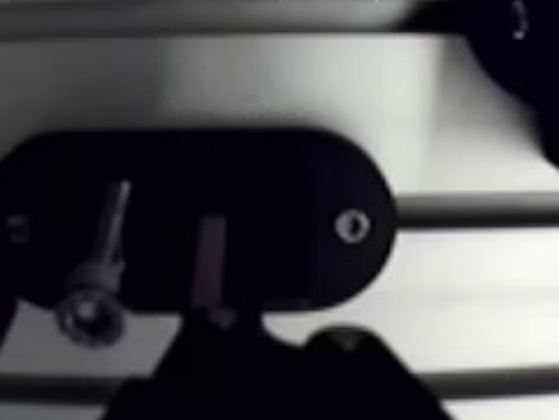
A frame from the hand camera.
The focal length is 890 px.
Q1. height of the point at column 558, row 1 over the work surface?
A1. 0.017 meters.

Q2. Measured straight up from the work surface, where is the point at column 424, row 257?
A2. 0.000 meters.

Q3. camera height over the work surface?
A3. 0.216 meters.

